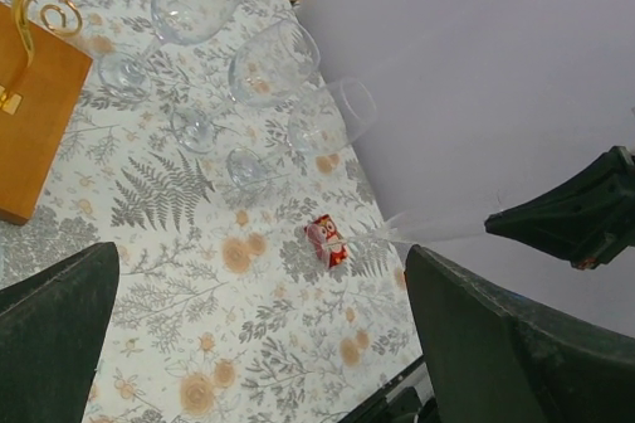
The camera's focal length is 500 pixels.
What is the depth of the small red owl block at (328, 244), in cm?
70.6
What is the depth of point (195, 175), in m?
0.613
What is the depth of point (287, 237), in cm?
68.5
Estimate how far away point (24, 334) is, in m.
0.092
